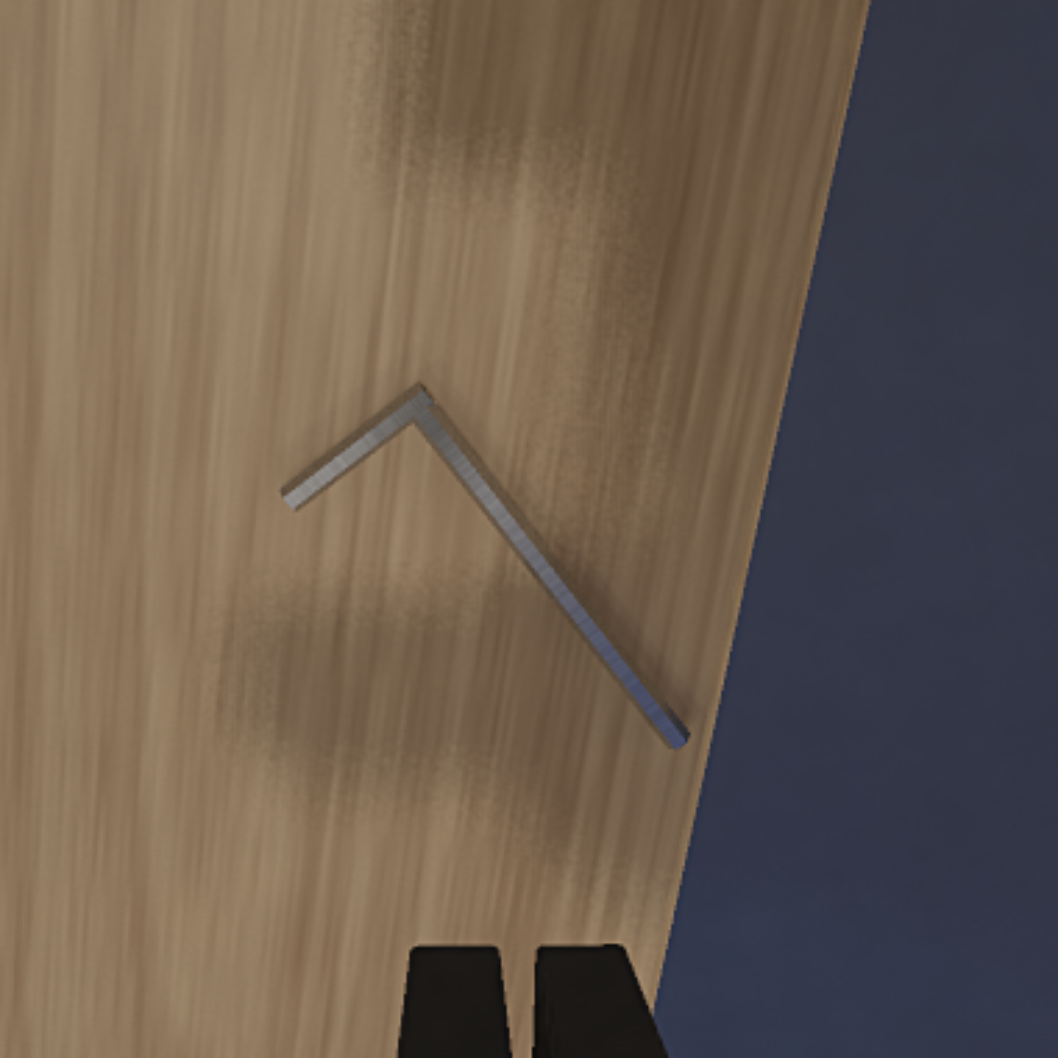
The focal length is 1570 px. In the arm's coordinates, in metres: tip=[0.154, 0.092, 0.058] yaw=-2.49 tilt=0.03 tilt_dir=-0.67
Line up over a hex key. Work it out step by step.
Hex key: pixel (508, 527)
Going straight down, the gripper lands at: (462, 586)
Gap right in the picture: about 0.007 m
Gap up in the picture: about 0.011 m
Picture right, in the arm's axes = (cos(yaw), sin(yaw)) = (cos(-2.49), sin(-2.49)) = (-0.795, -0.606)
Picture up, in the arm's axes = (-sin(yaw), cos(yaw)) = (0.606, -0.795)
Move = gap right * picture right + gap up * picture up = 0.007 * (-0.795, -0.606) + 0.011 * (0.606, -0.795) = (0.001, -0.013) m
New position = tip + move = (0.154, 0.092) + (0.001, -0.013) = (0.155, 0.079) m
Distance to move = sqrt(0.001^2 + (-0.013)^2) = 0.013 m
Lined up before the move (within 0.02 m)? 0.013 < 0.02, so yes
